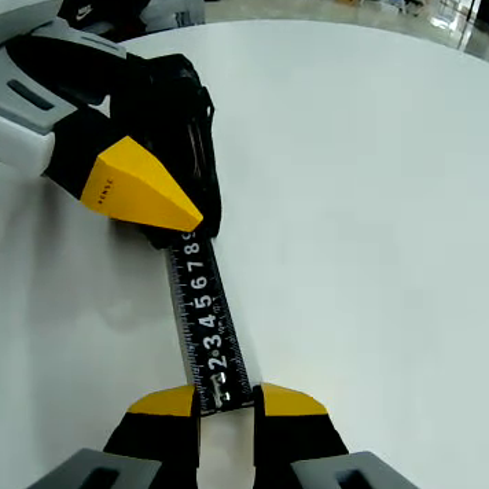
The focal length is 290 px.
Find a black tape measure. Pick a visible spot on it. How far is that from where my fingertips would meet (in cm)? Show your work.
Where the fingertips would meet: at (236, 374), depth ≈ 12.5 cm
Black tape measure: at (214, 359), depth ≈ 10.9 cm
Ahead = object depth − fingertip depth = 10.9 − 12.5 = -1.6 cm
Right of the fingertips ≈ -0.9 cm
Down from the fingertips ≈ -1.5 cm
Total distance = √(ahead² + right² + down²) = √((-1.6)² + (-0.9)² + (-1.5)²) = 2.4 cm
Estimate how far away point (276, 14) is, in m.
2.368
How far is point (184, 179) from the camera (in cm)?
14.6
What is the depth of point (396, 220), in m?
0.165
